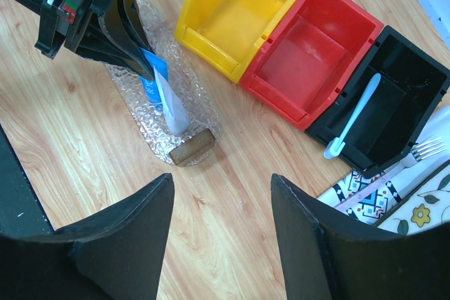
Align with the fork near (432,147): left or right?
right
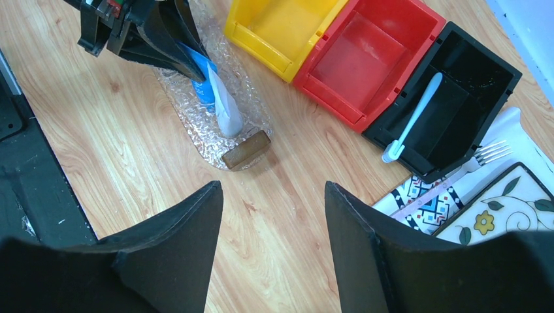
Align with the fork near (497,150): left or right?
right
